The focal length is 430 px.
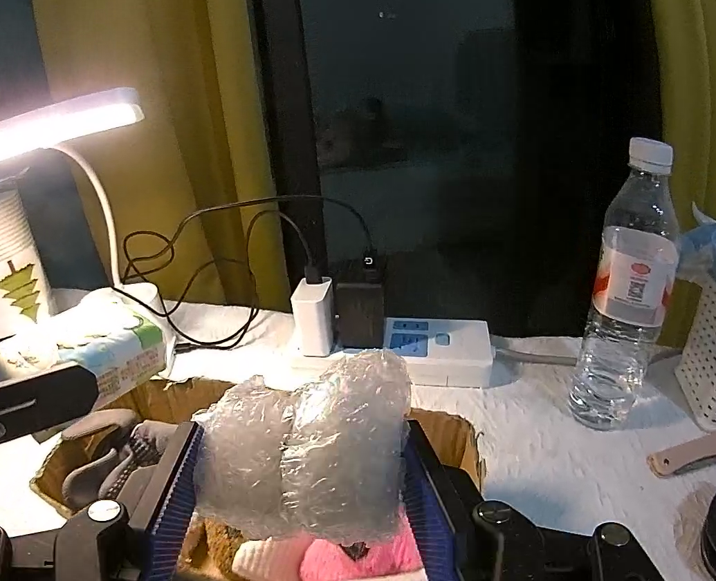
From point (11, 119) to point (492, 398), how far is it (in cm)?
41.2

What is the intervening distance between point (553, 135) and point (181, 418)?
2.472 feet

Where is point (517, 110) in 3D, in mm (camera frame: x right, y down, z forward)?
(295, -324, 684)

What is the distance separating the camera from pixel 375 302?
0.355 meters

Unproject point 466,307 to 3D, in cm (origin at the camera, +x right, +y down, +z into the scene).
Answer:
(22.4, 3.3, 85.8)

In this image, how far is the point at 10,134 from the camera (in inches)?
7.09

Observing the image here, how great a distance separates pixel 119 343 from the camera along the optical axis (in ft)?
0.452

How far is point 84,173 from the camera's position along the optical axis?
1.576 ft

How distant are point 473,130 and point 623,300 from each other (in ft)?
1.750

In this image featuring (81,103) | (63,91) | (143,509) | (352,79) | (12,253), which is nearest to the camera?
(143,509)

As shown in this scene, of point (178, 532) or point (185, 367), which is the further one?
point (185, 367)

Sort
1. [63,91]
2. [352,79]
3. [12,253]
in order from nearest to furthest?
[12,253] → [63,91] → [352,79]

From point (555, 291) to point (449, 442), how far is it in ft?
2.285

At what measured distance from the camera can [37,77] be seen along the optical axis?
427 millimetres

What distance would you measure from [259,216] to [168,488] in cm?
52.6

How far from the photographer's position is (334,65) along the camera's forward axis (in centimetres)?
65.2

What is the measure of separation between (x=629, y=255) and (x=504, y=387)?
0.169 meters

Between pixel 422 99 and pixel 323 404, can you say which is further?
pixel 422 99

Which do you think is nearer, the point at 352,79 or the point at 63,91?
the point at 63,91

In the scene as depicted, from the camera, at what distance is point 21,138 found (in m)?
0.191

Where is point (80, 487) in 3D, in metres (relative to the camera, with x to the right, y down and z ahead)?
(-0.154, 0.112, 0.185)

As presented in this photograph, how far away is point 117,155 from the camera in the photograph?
0.458 meters

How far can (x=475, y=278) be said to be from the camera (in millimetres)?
828
